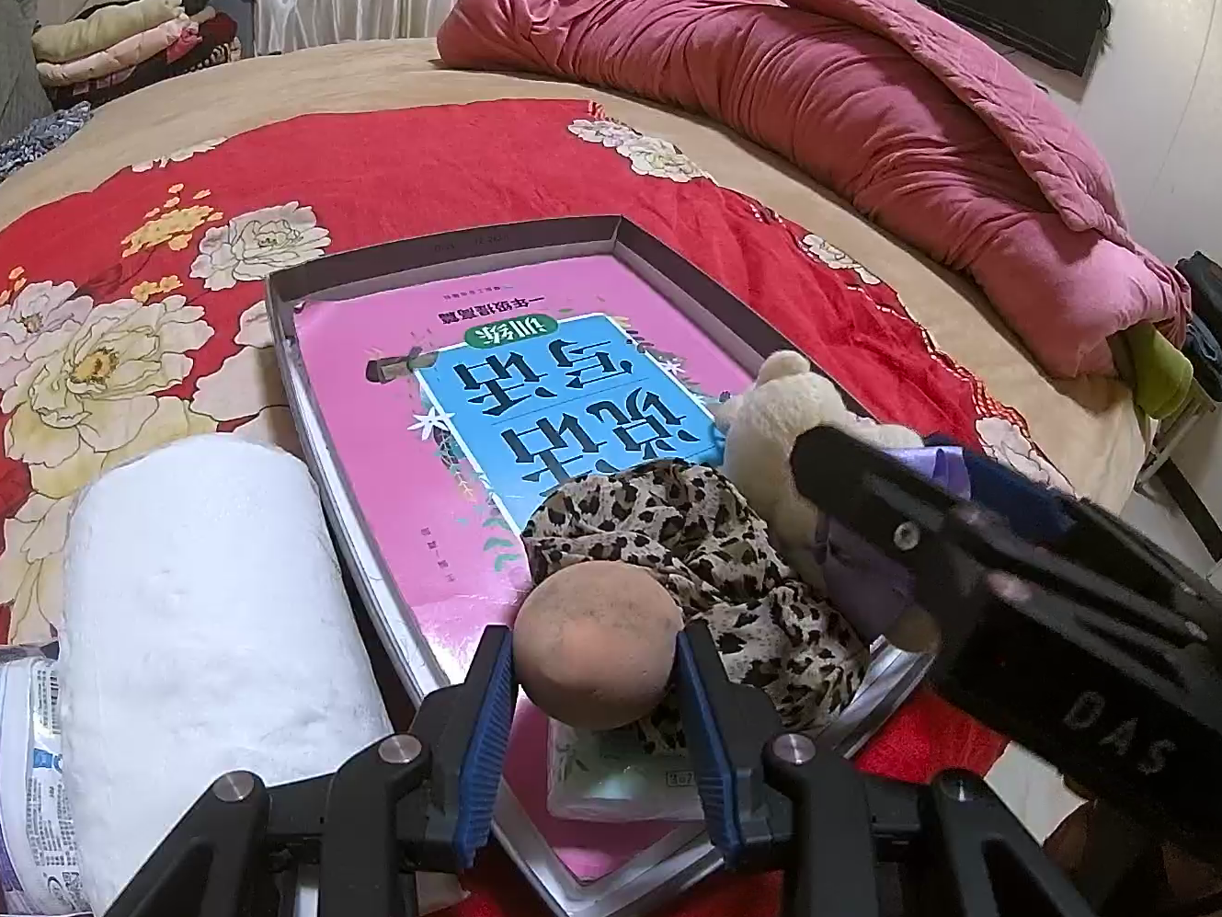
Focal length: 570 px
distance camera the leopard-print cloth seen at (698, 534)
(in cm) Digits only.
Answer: 15
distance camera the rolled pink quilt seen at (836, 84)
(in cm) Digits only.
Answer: 53
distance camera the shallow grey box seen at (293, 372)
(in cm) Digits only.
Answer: 21
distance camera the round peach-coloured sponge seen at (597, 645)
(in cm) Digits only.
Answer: 10
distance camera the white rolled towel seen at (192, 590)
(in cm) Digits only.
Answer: 10
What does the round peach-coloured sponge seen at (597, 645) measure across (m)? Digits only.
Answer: 0.03
